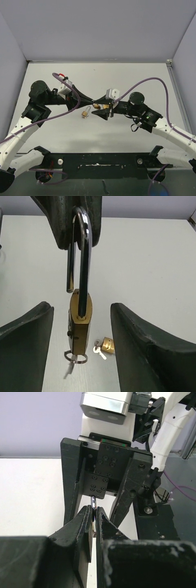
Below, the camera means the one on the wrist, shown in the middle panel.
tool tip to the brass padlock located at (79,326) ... 4.1 centimetres
